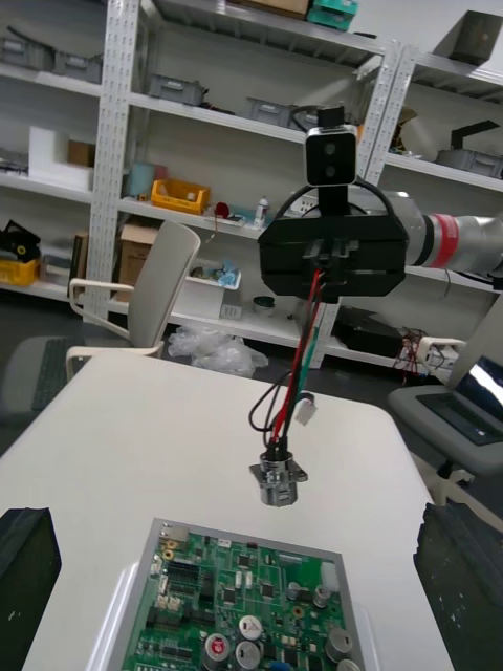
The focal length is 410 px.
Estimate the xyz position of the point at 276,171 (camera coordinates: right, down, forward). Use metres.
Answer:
(0.189, -1.092, 2.754)

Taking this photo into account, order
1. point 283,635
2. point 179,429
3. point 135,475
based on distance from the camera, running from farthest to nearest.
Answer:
1. point 179,429
2. point 135,475
3. point 283,635

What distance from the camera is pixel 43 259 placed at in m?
2.695

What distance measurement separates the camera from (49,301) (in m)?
2.872

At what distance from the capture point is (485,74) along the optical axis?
223.0 centimetres

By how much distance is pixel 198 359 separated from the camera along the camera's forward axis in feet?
8.440

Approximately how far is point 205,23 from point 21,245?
1.755 metres

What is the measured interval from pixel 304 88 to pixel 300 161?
0.440 m

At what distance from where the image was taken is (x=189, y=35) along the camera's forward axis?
97.95 inches

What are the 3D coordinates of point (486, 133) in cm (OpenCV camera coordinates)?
(152.8, -128.4, 260.3)

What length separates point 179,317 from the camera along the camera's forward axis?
2729 millimetres

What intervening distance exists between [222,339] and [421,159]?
5.120ft

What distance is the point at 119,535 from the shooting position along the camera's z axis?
542 mm

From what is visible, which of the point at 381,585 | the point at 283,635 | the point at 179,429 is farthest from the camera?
the point at 179,429

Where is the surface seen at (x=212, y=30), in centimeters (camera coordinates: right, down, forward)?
(-21.6, -182.8, 245.0)

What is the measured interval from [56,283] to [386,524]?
2640 mm

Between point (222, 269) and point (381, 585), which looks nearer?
point (381, 585)

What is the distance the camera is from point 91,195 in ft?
7.884

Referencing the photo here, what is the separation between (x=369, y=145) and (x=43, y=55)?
5.937 ft

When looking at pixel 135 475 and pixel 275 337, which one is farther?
pixel 275 337

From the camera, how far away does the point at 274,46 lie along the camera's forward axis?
2.497m

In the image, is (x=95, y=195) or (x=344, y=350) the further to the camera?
(x=344, y=350)

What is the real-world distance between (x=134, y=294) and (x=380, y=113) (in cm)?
175.7
